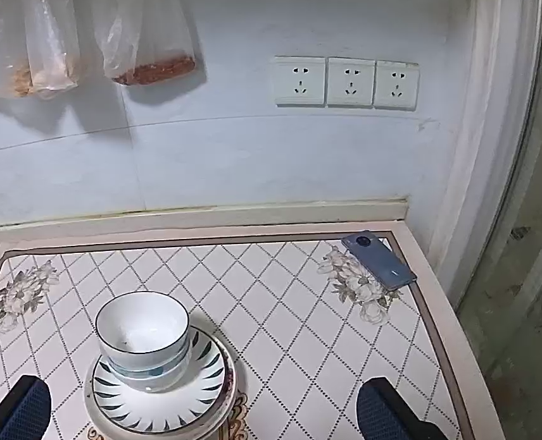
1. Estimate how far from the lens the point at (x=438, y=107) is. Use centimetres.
Measured from the camera, the point at (x=438, y=107) is 68.5 cm away.
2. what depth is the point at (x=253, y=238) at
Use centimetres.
The depth of the point at (x=253, y=238) is 75.6 cm.
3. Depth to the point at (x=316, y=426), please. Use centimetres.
The point at (x=316, y=426) is at a depth of 44.4 cm.
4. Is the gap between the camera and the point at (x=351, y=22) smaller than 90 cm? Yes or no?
Yes.
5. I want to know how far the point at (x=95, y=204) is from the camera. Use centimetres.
In camera coordinates, the point at (x=95, y=204) has a depth of 73.2 cm.
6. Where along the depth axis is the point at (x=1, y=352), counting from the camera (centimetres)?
In this image, the depth of the point at (x=1, y=352) is roughly 50.1 cm.
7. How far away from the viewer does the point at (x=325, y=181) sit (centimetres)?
The estimated depth of the point at (x=325, y=181) from the camera is 76.4 cm.
